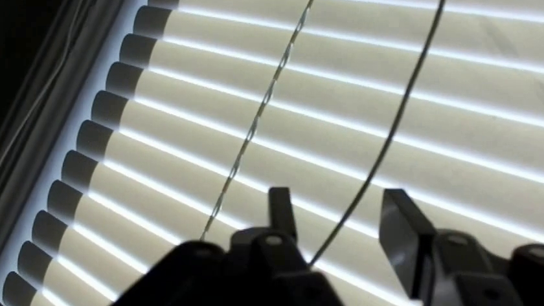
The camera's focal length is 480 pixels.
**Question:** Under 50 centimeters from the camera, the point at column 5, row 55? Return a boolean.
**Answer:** True

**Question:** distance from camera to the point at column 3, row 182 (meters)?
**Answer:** 0.32

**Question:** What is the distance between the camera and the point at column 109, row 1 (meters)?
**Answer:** 0.32

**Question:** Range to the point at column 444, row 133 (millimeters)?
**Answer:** 218

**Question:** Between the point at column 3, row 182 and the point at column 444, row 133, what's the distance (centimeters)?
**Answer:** 29

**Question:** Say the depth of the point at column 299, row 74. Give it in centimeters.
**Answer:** 26

